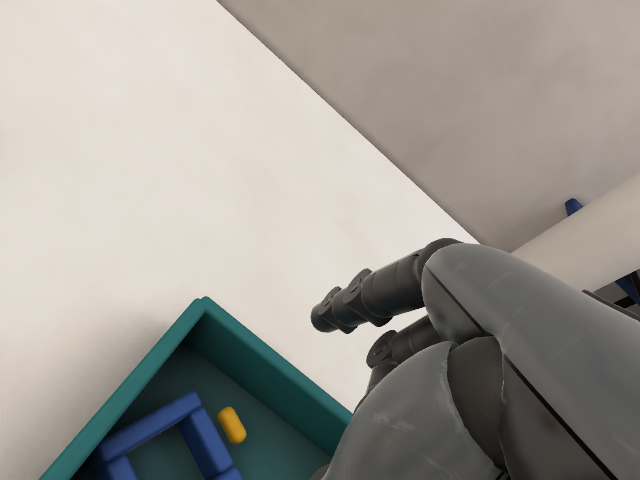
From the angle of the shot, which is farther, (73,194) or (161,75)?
(161,75)

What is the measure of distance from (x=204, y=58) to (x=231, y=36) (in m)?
0.09

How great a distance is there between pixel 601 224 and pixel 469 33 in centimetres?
110.3

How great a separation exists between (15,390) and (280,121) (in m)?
0.40

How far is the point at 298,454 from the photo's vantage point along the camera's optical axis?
29.9 cm

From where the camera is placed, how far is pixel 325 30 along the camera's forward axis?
2255 mm

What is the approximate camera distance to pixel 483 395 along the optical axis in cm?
7.7

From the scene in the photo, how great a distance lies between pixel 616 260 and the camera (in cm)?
149.0

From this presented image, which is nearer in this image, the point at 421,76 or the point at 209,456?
the point at 209,456

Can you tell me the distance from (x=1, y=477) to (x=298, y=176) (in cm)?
36.5

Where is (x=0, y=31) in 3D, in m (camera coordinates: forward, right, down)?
(0.358, -0.262, -0.171)

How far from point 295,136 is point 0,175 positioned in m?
0.32

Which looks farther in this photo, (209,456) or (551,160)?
(551,160)

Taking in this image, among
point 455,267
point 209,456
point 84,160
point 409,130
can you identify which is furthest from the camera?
point 409,130

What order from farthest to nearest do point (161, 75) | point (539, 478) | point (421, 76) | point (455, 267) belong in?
point (421, 76) → point (161, 75) → point (455, 267) → point (539, 478)

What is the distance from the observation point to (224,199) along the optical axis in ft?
1.32

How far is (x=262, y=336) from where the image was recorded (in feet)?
1.12

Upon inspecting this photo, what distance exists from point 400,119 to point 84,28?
6.920 feet

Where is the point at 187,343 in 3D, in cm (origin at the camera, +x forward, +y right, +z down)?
(29.5, -8.9, 7.0)

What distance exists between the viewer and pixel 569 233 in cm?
158.0

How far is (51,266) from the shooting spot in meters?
0.28

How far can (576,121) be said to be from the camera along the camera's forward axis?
2.10 metres

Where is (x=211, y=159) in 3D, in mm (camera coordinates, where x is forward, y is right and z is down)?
(424, -105, -78)
